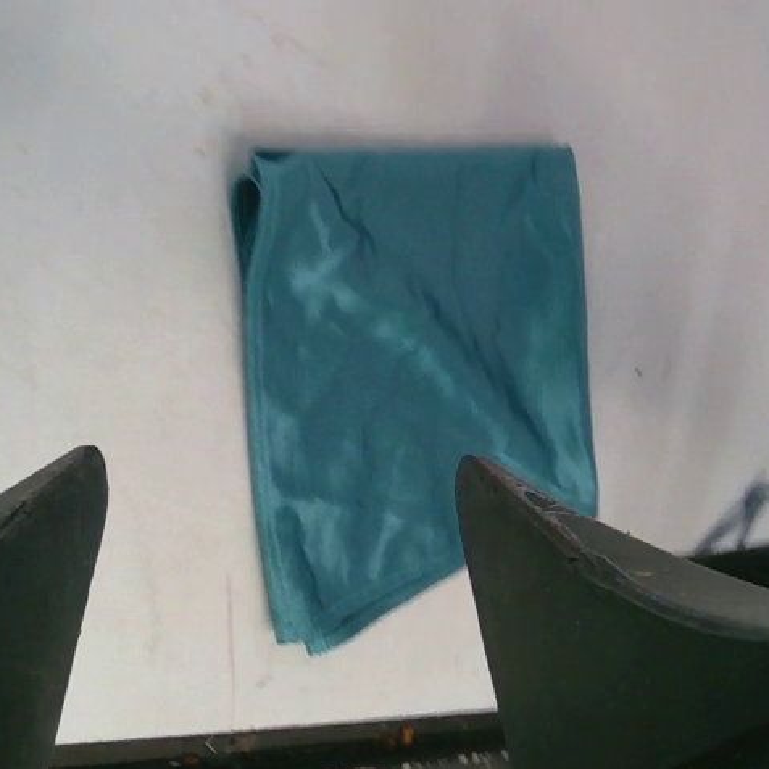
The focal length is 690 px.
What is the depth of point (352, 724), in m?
0.375
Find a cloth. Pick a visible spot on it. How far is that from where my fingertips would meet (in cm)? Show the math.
Where the fingertips would meet: pixel (278, 472), depth ~ 14.9 cm
Cloth: pixel (408, 249), depth ~ 34.8 cm
Forward = object depth - fingertip depth = 34.8 - 14.9 = 19.9 cm
Right of the fingertips ~ 6.3 cm
Down from the fingertips ~ -8.8 cm
Distance = sqrt(forward**2 + right**2 + down**2) = sqrt(19.9**2 + 6.3**2 + (-8.8)**2) = 22.7 cm
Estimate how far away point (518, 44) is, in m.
0.387
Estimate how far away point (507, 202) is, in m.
0.384
